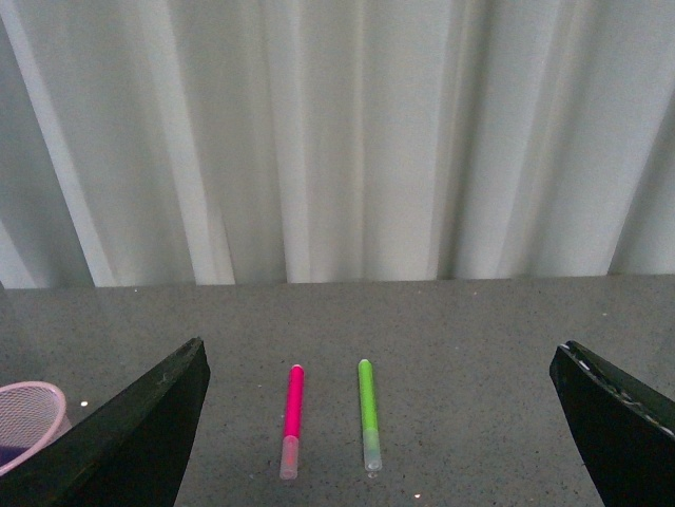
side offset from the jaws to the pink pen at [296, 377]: 2.2 inches left.
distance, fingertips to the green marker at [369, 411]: 13.9 inches.
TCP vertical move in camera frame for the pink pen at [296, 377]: Down.
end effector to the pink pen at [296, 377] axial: 10.4 inches.
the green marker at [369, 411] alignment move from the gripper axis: 0.9 inches right and 11.0 inches down.
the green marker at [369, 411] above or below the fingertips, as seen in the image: Below.
